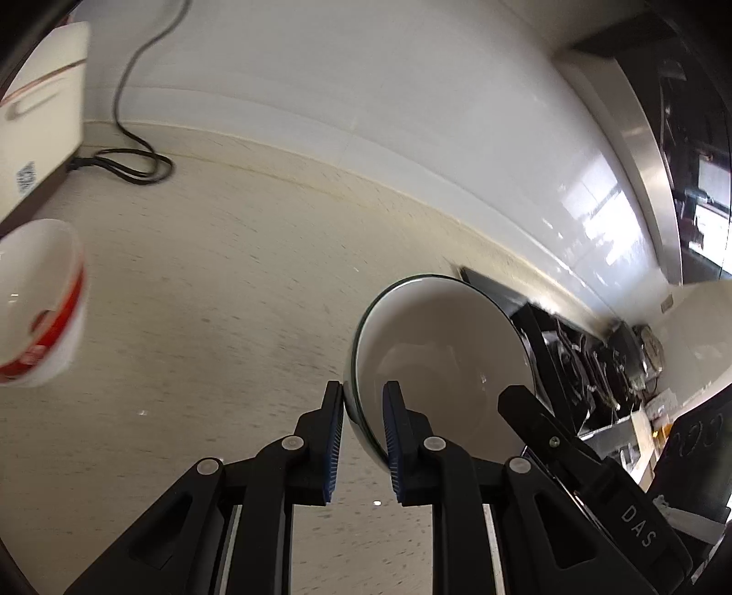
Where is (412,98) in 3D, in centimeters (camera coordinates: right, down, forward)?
(6.3, -26.9, 27.0)

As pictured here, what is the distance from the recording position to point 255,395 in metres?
0.174

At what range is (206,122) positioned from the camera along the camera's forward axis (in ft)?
0.859

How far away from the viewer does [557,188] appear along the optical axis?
14.31 inches

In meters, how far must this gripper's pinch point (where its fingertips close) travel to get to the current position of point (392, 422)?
0.043

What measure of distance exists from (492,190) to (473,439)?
39.1cm

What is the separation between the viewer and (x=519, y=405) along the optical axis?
112 millimetres

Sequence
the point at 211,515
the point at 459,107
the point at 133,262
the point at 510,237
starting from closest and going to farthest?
the point at 211,515 → the point at 133,262 → the point at 459,107 → the point at 510,237

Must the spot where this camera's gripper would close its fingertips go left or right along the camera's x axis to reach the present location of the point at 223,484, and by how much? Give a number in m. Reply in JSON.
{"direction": "left", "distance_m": 0.037}

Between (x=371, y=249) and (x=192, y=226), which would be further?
(x=371, y=249)

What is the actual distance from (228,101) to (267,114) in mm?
57

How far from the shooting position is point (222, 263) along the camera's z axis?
22.1cm

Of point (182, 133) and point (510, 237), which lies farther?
point (510, 237)

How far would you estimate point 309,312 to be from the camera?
23.6cm

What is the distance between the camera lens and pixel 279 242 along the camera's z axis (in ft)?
0.881

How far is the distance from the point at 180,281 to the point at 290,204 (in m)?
0.172

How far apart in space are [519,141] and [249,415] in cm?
46.2

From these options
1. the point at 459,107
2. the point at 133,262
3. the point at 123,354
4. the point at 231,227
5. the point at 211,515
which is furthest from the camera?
the point at 459,107

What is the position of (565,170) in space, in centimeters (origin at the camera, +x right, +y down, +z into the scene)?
(33.9, -23.9, 33.1)

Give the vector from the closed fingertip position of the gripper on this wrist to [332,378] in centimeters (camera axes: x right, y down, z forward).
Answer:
(-2.2, 1.4, 7.9)

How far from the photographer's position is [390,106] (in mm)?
280

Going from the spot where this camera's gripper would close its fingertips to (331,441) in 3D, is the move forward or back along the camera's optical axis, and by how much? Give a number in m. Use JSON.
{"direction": "back", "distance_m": 0.053}

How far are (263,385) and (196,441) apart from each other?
62 millimetres

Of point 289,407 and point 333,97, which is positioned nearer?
point 289,407

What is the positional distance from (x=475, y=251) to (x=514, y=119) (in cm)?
24.6

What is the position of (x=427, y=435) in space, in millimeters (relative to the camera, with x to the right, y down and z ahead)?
(20, 37, 80)

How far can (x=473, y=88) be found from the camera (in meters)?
0.250
